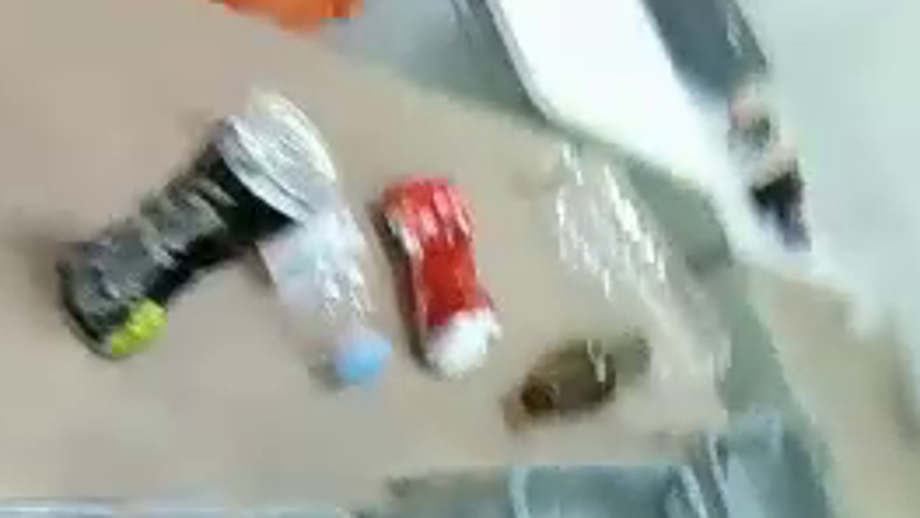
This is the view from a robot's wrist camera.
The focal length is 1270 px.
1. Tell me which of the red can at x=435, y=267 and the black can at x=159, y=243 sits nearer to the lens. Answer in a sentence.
The black can sits closer.
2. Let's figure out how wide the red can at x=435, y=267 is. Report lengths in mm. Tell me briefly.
About 54 millimetres across.
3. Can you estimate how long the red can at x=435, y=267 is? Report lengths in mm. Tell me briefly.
131 millimetres, roughly.
